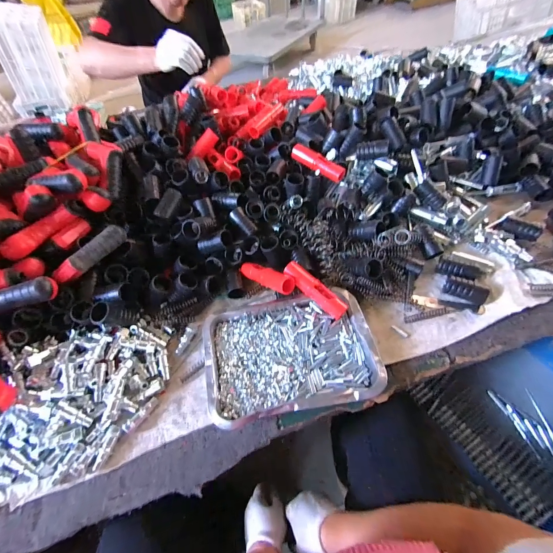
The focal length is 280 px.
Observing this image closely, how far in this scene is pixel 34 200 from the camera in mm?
458

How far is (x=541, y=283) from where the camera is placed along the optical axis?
50.7cm

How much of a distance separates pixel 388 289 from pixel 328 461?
0.62 m

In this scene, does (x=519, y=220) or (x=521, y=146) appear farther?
(x=521, y=146)

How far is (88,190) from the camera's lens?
488mm

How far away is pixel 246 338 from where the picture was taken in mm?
451

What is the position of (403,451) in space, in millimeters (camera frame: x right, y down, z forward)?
(224, 310, 500)

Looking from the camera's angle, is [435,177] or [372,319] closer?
[372,319]

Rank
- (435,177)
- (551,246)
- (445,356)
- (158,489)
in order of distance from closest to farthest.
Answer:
(158,489) < (445,356) < (551,246) < (435,177)

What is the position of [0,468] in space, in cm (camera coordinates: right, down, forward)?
(-37.1, 25.7, 36.3)

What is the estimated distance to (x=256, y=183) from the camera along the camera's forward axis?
2.019 feet

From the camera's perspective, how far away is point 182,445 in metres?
0.39

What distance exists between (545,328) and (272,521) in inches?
21.70

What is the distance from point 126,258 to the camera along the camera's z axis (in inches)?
19.11

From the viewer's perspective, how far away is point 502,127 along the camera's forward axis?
2.216ft

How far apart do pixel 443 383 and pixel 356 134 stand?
608mm

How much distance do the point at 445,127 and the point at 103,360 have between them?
33.87 inches

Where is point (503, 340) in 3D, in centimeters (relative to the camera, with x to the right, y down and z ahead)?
(35.3, 10.0, 44.7)

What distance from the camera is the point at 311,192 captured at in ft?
1.95

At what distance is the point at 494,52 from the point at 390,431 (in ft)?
4.51

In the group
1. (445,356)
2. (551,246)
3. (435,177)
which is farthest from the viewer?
(435,177)

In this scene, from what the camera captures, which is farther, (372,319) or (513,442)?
(513,442)

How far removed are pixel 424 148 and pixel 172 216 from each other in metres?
0.57
